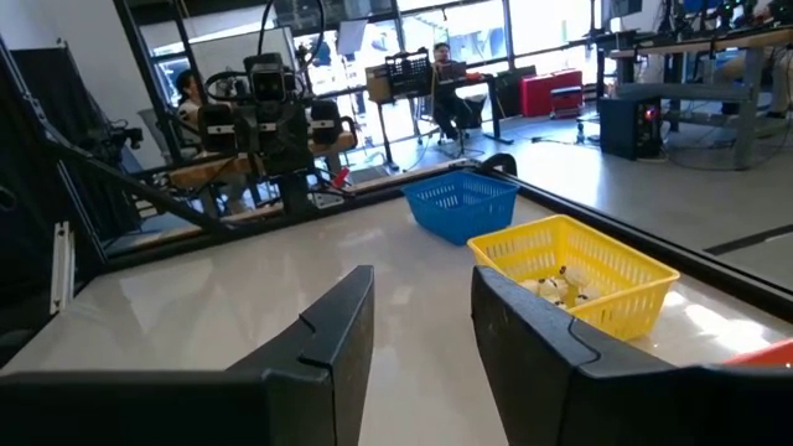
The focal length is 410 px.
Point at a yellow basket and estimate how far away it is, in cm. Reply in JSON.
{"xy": [527, 249], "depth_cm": 42.2}
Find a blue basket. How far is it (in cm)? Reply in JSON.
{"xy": [464, 211], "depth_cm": 51.2}
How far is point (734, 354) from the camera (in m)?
0.282
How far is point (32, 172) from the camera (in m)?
0.618
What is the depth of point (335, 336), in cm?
6.8
